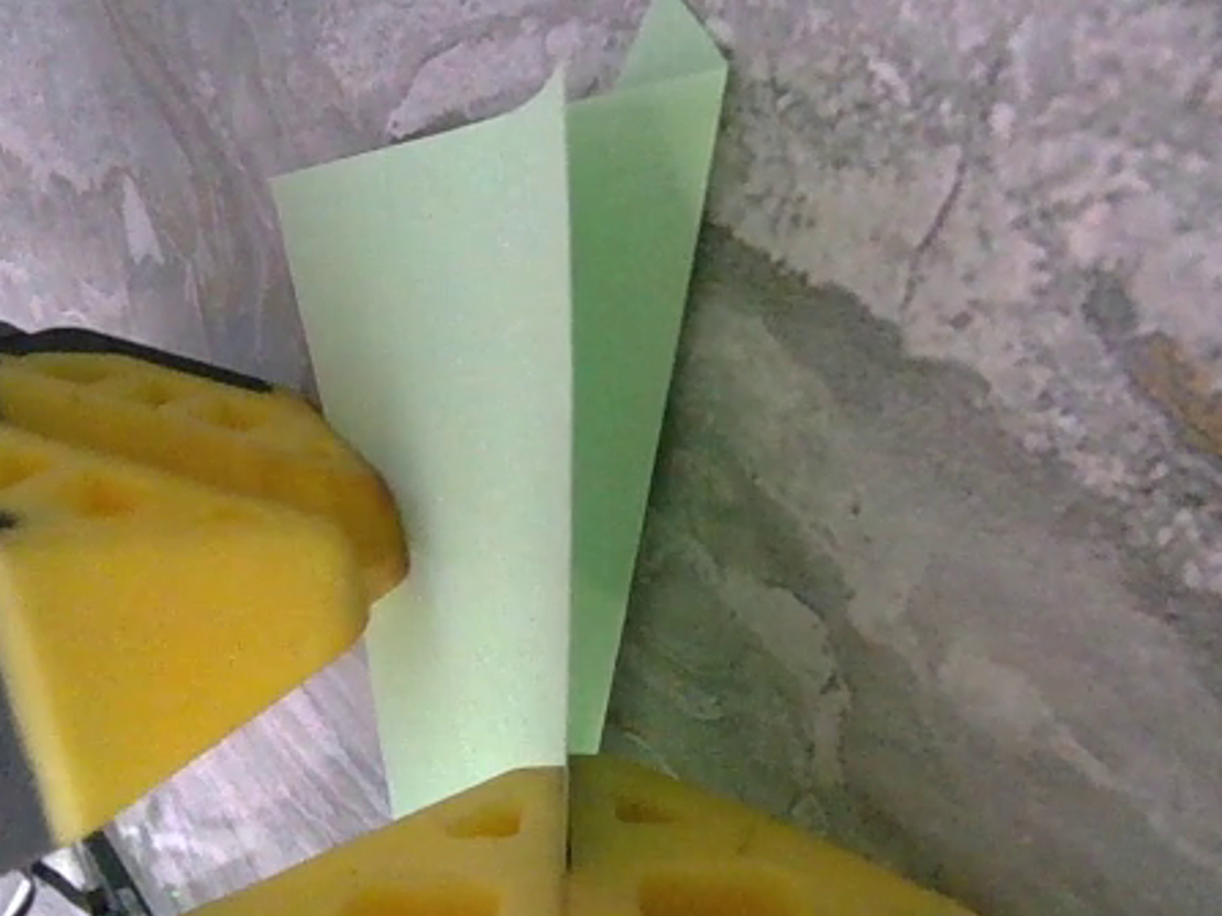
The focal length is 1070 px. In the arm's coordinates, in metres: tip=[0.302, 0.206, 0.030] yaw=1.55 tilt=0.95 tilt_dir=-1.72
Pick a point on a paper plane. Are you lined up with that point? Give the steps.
Paper plane: at (501, 441)
Spot straight below the gripper: (700, 747)
Gap right in the picture ~ -0.029 m
Gap up in the picture ~ 0.023 m
Picture right, in the arm's axes = (cos(yaw), sin(yaw)) = (cos(1.55), sin(1.55)) = (0.021, 1.000)
Picture up, in the arm's axes = (-sin(yaw), cos(yaw)) = (-1.000, 0.021)
Move = gap right * picture right + gap up * picture up = -0.029 * (0.021, 1.000) + 0.023 * (-1.000, 0.021) = (-0.024, -0.029) m
New position = tip + move = (0.302, 0.206) + (-0.024, -0.029) = (0.278, 0.177) m
Length of the move = sqrt((-0.024)**2 + (-0.029)**2) = 0.038 m
Lined up (within 0.02 m)? 0.038 >= 0.02, so no
